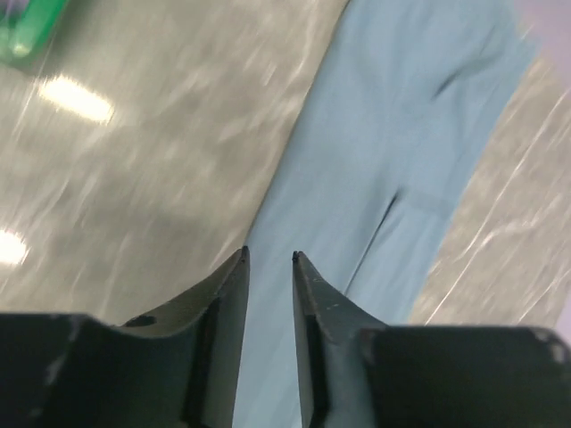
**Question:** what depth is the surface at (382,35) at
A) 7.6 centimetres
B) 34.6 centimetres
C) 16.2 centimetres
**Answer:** B) 34.6 centimetres

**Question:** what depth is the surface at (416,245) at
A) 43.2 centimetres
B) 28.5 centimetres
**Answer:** A) 43.2 centimetres

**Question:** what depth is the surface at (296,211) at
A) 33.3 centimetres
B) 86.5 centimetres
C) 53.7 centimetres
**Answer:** A) 33.3 centimetres

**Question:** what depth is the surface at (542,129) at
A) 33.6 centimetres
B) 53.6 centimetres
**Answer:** B) 53.6 centimetres

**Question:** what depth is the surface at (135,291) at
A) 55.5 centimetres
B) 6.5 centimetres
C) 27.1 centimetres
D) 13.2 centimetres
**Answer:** C) 27.1 centimetres

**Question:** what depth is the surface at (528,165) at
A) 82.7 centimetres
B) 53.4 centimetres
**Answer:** B) 53.4 centimetres

